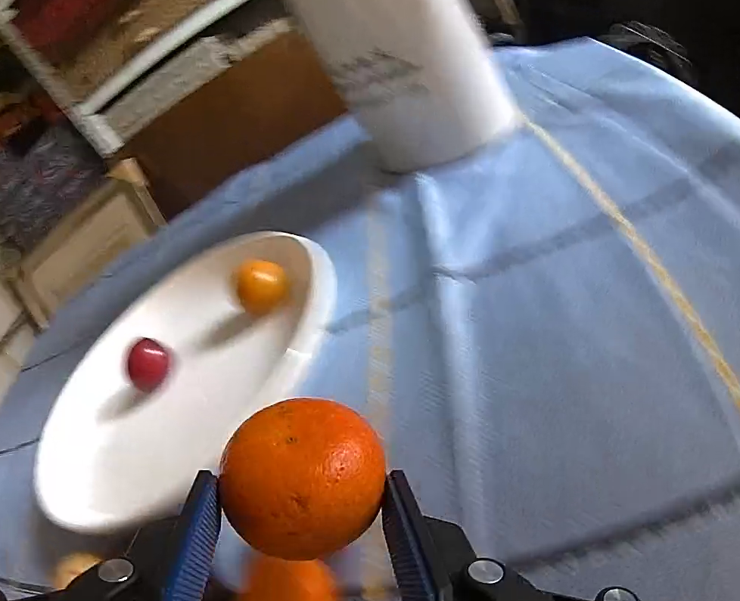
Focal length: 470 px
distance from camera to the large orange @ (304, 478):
3.9 inches.
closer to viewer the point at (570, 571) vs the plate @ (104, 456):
The point at (570, 571).
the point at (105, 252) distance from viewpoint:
48.4 inches.
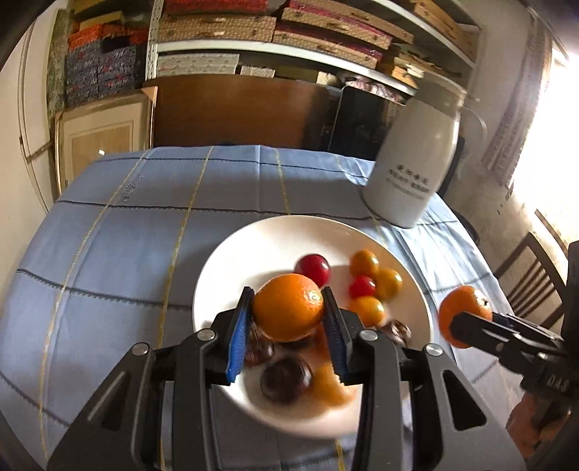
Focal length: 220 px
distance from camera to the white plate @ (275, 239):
10.9 inches.
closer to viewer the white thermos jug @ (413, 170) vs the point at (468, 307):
The point at (468, 307).
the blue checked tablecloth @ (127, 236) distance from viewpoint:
10.0 inches.
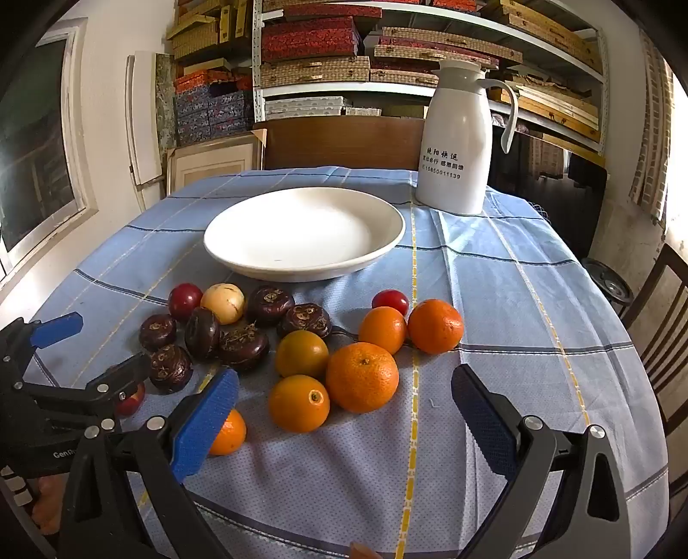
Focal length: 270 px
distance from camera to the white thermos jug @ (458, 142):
14.5 inches.
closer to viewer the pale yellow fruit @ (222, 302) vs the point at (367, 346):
The point at (367, 346).
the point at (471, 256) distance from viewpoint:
12.8 inches.
